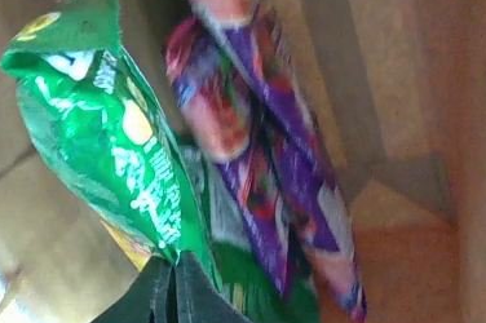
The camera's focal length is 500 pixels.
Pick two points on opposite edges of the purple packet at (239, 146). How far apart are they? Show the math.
Actual span: about 14.6 cm
Opposite edges: (179, 26), (290, 248)
Span in the image = sqrt((290 - 179)^2 + (248 - 26)^2) = 248 px
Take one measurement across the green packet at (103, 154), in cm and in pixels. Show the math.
Actual span: about 3.3 cm
Opposite edges: (54, 173), (169, 130)
Span in the image = sqrt((169 - 54)^2 + (173 - 130)^2) = 123 px
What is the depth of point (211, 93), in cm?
25.9
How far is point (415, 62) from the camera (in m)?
0.35
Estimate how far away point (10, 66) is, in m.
0.12
